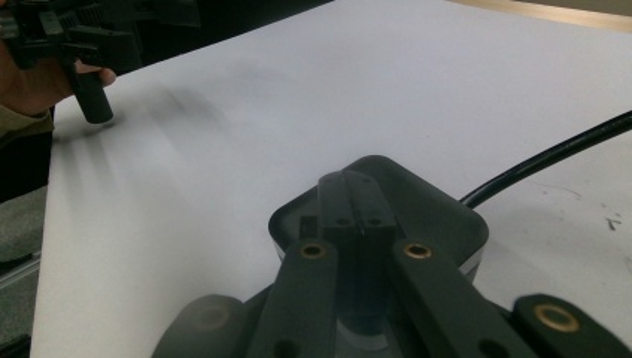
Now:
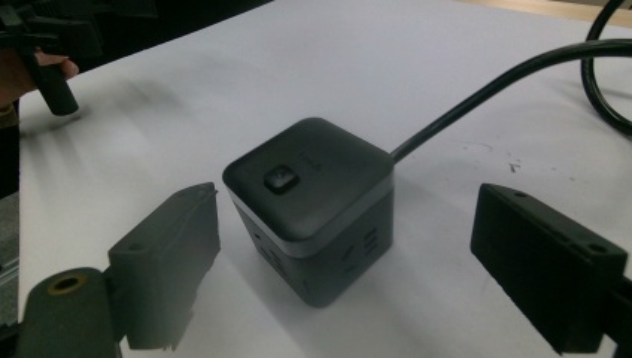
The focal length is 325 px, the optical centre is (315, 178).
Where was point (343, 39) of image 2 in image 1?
[391, 52]
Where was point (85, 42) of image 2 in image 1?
[123, 52]
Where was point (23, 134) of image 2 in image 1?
[56, 139]
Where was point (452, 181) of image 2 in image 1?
[532, 234]
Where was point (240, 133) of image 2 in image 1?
[279, 154]
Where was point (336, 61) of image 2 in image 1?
[384, 77]
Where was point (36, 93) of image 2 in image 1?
[72, 98]
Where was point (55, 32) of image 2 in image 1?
[94, 40]
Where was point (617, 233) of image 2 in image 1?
out of view
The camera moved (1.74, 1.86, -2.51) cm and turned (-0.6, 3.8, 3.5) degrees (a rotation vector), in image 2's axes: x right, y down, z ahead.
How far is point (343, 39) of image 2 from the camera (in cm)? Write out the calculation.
Same point in image 1: (391, 52)
Lens distortion: small
Without the rotation = (391, 52) rotated by (0.6, -3.8, -3.5) degrees = (361, 46)
Shift in x = 361 - 343 = 18 px
Pixels from centre = 361 - 315 = 46 px
Depth = (focal length · move right - pixels from centre · move ahead) / shift = (325 · 1.74 - 46 · (-2.51)) / 18 = (565.5 - (-115.46)) / 18 = 680.96 / 18 = 37.8 cm
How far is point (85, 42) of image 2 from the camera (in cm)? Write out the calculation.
Same point in image 1: (123, 52)
Lens distortion: small
Without the rotation = (123, 52) rotated by (0.6, -3.8, -3.5) degrees = (84, 56)
Shift in y = 56 - 42 = 14 px
Pixels from centre = 56 - 178 = -122 px
Depth = (focal length · move down - pixels from centre · move ahead) / shift = (325 · 1.86 - (-122) · (-2.51)) / 14 = (604.5 - 306.22) / 14 = 298.28 / 14 = 21.3 cm
